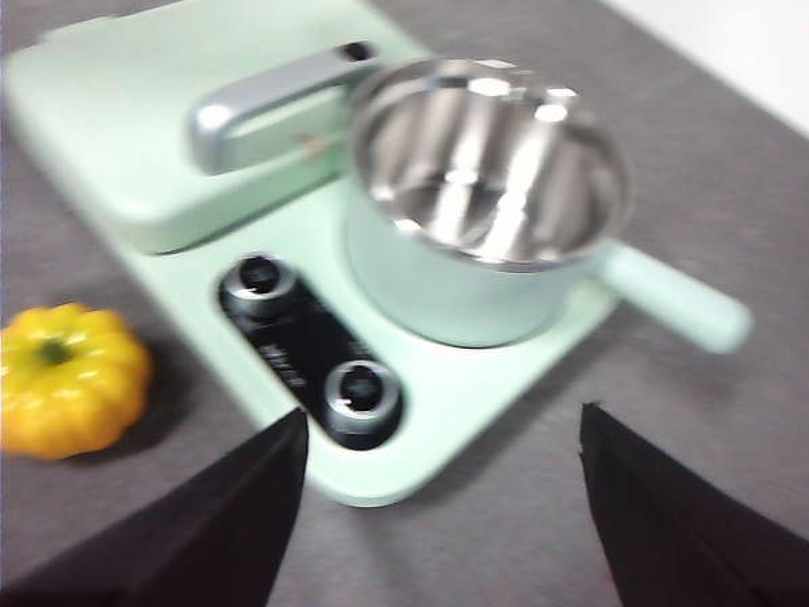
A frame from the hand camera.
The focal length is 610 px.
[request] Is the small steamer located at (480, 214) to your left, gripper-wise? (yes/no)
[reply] no
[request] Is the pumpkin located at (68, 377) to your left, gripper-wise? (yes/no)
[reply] yes
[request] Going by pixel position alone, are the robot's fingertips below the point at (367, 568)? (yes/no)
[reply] no
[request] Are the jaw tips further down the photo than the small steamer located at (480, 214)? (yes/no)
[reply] yes
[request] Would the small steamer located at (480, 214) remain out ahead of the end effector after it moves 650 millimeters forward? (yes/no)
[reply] no
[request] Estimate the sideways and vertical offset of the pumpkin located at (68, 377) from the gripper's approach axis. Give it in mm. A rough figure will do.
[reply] 186 millimeters left, then 82 millimeters down
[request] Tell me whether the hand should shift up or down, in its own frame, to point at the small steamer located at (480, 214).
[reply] down
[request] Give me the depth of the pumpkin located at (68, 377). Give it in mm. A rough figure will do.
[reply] 303 millimeters
